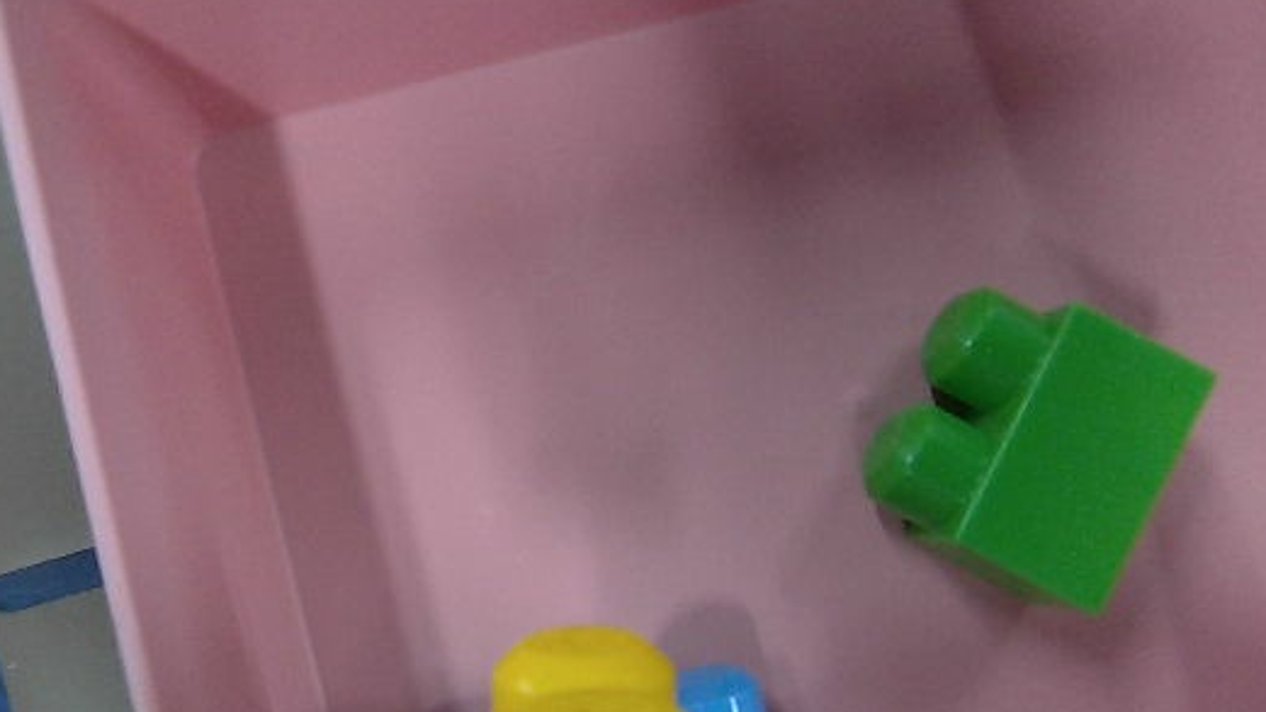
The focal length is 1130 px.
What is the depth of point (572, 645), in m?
0.16
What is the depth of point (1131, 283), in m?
0.29
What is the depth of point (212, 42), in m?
0.25
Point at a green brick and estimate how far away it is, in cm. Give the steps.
Location: (1038, 462)
Edge pixels: (967, 564), (1094, 312)
Apparent span = sqrt((1094 - 967)^2 + (564 - 312)^2) = 282 px
Real span: about 6.5 cm
Distance = focal length * real span / apparent span = 1130 * 6.5 / 282 = 26.0 cm
